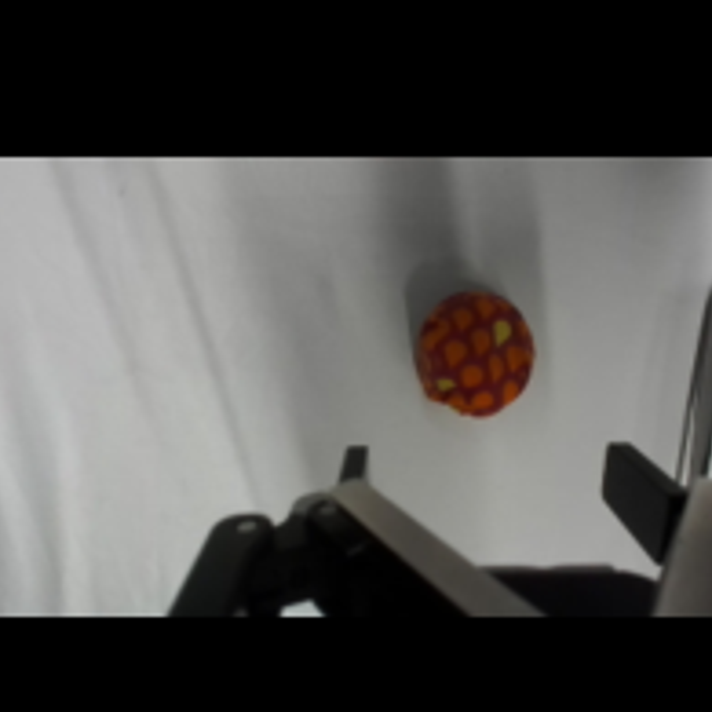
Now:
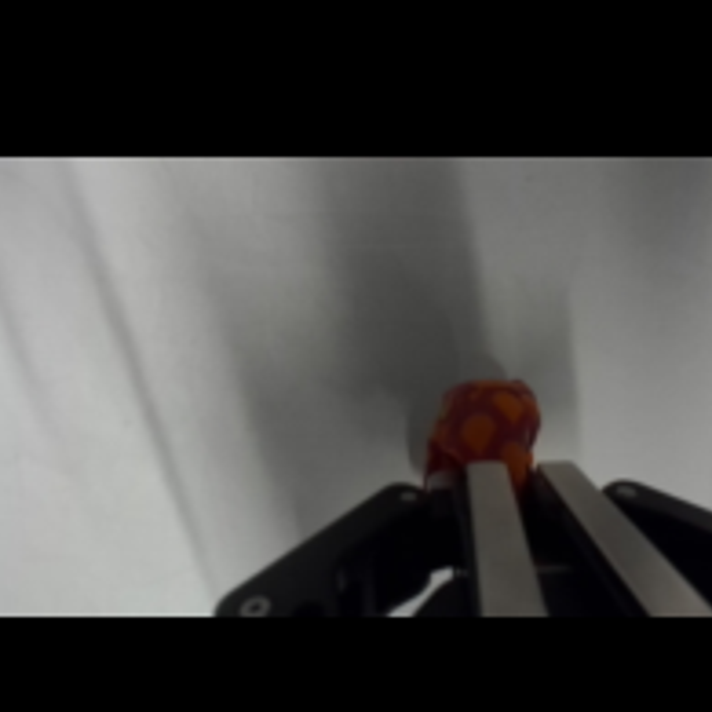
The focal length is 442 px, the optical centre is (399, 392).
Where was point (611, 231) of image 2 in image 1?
[564, 211]
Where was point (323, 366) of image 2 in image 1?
[352, 307]
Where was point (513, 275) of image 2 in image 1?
[491, 243]
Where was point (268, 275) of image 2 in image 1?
[314, 239]
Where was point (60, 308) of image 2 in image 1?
[168, 260]
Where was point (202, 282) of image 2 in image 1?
[268, 243]
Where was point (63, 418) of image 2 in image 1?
[169, 339]
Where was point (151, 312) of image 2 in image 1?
[231, 264]
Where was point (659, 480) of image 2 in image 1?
[594, 398]
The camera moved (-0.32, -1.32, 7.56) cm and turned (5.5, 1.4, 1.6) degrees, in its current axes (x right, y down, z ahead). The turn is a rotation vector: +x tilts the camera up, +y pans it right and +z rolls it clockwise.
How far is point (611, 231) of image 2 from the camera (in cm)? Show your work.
In image 1: (564, 211)
Lens distortion: small
Without the rotation = (564, 211) rotated by (-5.5, -1.4, -1.6) degrees = (542, 256)
Parallax in x = 542 − 611 = -69 px
Pixels from centre = 542 − 399 = 143 px
Depth = (focal length × move right − pixels from centre × move ahead) / parallax = (442 × (-0.32) − 143 × 7.56) / (-69) = (-141.44 − 1081.08) / (-69) = -1222.52 / (-69) = 17.7 cm
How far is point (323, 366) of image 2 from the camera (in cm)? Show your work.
In image 1: (352, 307)
Lens distortion: small
Without the rotation = (352, 307) rotated by (-5.5, -1.4, -1.6) degrees = (340, 352)
Parallax in x = 340 − 323 = 17 px
Pixels from centre = 340 − 399 = -59 px
Depth = (focal length × move right − pixels from centre × move ahead) / parallax = (442 × (-0.32) − (-59) × 7.56) / 17 = (-141.44 − (-446.04)) / 17 = 304.6 / 17 = 17.9 cm
